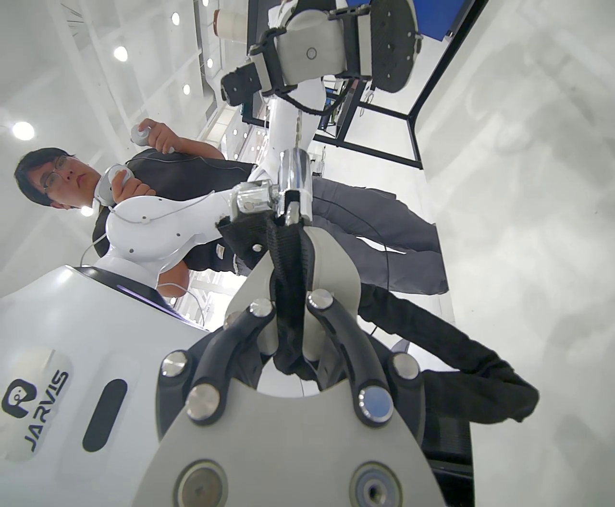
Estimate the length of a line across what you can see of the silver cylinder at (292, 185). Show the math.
Real size ~ 1.8 cm
Edges: (278, 185), (312, 186)
Apparent size = sqrt((312 - 278)**2 + (186 - 185)**2) = 34 px
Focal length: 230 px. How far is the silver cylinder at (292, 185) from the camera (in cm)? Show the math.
Depth = focal length * real size / apparent size = 230 * 1.8 / 34 = 12.2 cm
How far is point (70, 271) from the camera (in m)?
0.286
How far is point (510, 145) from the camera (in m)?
0.291
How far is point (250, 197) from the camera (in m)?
0.119
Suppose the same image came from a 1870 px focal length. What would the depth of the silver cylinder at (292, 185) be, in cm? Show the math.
Depth = focal length * real size / apparent size = 1870 * 1.8 / 34 = 99.0 cm
